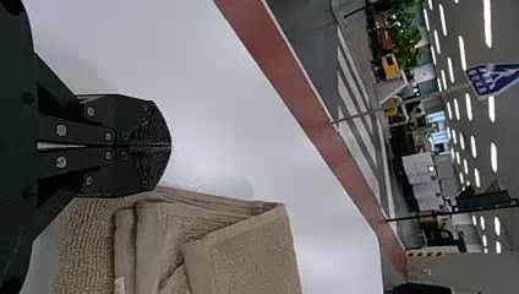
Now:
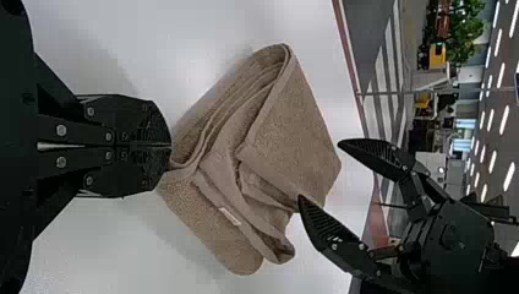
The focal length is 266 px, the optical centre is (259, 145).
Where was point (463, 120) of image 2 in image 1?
[433, 115]
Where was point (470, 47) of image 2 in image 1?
[415, 51]
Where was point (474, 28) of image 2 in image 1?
[413, 35]
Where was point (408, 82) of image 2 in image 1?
[373, 96]
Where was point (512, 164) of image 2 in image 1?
[492, 145]
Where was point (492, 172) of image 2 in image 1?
[477, 155]
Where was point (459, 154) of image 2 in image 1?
[441, 147]
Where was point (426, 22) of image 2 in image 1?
[370, 39]
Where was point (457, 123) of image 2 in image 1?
[428, 119]
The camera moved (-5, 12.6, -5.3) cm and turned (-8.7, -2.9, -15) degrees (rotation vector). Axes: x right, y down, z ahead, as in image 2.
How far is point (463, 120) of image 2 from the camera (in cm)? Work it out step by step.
Same point in image 1: (433, 115)
Lens distortion: small
With the camera's turn undone = (433, 115) rotated by (8.7, 2.9, 15) degrees = (463, 123)
Shift in y = 123 - 120 = 3 px, too small to triangulate
Estimated depth: about 897.7 cm
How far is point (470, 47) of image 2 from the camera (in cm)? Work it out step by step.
Same point in image 1: (415, 51)
Lens distortion: small
With the camera's turn undone = (415, 51) rotated by (8.7, 2.9, 15) degrees = (470, 50)
Shift in y = 50 - 47 = 3 px, too small to triangulate
Estimated depth: about 810.0 cm
